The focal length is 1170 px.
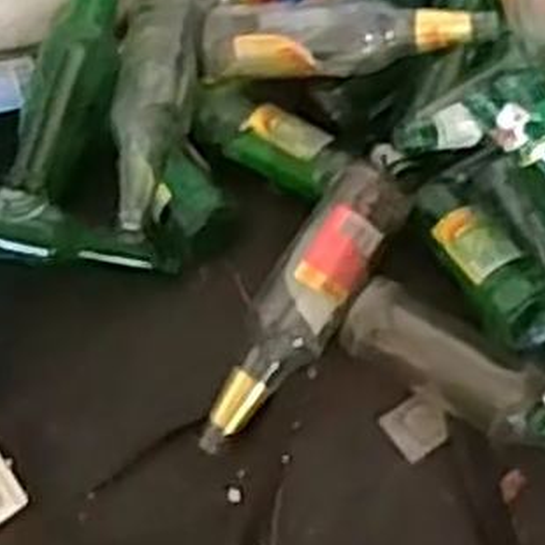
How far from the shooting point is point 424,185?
3.349 feet

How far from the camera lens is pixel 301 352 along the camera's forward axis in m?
0.953

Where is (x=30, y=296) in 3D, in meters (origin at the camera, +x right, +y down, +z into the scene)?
(-0.209, 0.020, 1.015)

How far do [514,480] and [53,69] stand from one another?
0.530 m

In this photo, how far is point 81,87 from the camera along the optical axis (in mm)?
1040

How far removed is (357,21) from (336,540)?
1.547ft

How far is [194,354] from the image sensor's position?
101.6cm

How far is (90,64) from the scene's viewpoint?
1.042 meters

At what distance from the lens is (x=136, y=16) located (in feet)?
3.476

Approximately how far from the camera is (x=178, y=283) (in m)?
1.033

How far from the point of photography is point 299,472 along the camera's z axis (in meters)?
0.955

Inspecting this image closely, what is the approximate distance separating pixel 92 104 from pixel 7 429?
29.2 centimetres

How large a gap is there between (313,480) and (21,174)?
36.4 cm

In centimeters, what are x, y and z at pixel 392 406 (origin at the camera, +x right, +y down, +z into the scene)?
(9.9, 11.0, 97.9)

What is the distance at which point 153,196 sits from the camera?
0.999 m

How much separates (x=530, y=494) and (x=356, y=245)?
23.7 cm

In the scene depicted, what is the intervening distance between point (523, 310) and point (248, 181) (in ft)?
0.942

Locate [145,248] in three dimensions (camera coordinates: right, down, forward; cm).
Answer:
(-11.2, -2.1, 103.2)
